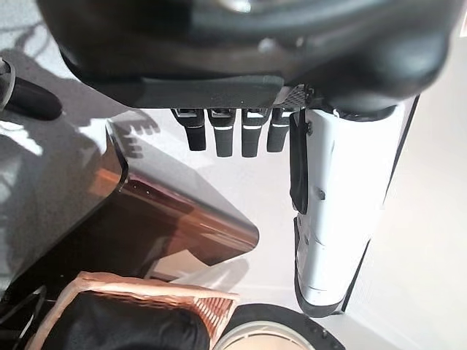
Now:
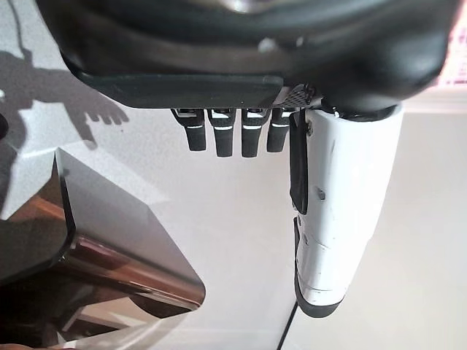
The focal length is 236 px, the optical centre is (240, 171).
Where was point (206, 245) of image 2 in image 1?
[254, 205]
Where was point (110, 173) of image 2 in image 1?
[156, 141]
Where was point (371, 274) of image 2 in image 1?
[433, 221]
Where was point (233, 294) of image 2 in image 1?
[287, 253]
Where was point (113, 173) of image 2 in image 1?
[158, 141]
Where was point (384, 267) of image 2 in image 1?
[448, 211]
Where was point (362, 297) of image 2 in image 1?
[425, 245]
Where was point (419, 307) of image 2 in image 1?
out of view
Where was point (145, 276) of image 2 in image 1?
[205, 216]
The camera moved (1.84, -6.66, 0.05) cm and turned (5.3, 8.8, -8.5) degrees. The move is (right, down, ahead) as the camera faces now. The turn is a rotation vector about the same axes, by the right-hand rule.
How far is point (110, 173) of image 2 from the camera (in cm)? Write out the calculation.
In image 1: (156, 141)
Lens distortion: small
Corrected for the turn = (156, 141) rotated by (-5.3, -8.8, 8.5) degrees = (118, 146)
Disparity in y = 146 - 173 = -27 px
Pixels from centre = 146 - 171 = -25 px
Depth = (focal length × move down - pixels from centre × move ahead) / disparity = (236 × (-6.66) - (-25) × 0.05) / (-27) = (-1571.76 - (-1.25)) / (-27) = -1570.51 / (-27) = 58.2 cm
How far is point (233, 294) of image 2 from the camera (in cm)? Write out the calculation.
In image 1: (287, 253)
Lens distortion: small
Corrected for the turn = (287, 253) rotated by (-5.3, -8.8, 8.5) degrees = (237, 280)
Disparity in y = 280 - 294 = -14 px
Pixels from centre = 280 - 171 = 109 px
Depth = (focal length × move down - pixels from centre × move ahead) / disparity = (236 × (-6.66) - 109 × 0.05) / (-14) = (-1571.76 - 5.45) / (-14) = -1577.21 / (-14) = 112.7 cm
